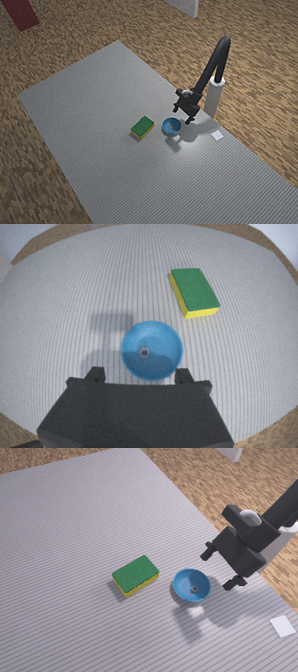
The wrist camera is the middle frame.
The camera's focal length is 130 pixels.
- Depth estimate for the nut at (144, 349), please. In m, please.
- Its depth is about 0.222 metres.
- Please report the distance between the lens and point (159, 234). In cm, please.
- Looks like 38.6 centimetres.
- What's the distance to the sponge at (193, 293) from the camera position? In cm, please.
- I'd say 23.5 centimetres.
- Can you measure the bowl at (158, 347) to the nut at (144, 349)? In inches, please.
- About 1.0 inches, straight-line.
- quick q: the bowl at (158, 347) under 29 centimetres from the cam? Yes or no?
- yes
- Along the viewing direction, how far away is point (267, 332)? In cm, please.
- 24.0 centimetres, roughly.
